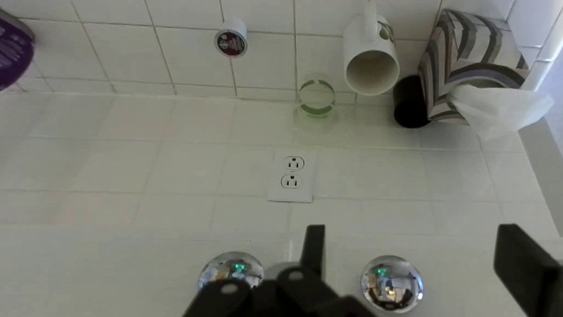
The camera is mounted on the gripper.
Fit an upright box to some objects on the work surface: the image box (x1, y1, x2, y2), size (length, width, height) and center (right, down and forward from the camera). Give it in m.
- patterned tissue box: [418, 9, 530, 124], [0.114, 0.107, 0.135], [0.282, -0.144, 0.598] m
- coffee pod: [215, 18, 248, 58], [0.046, 0.041, 0.052], [-0.071, -0.190, 0.655] m
- white mug: [343, 0, 400, 96], [0.088, 0.086, 0.105], [0.135, -0.166, 0.616] m

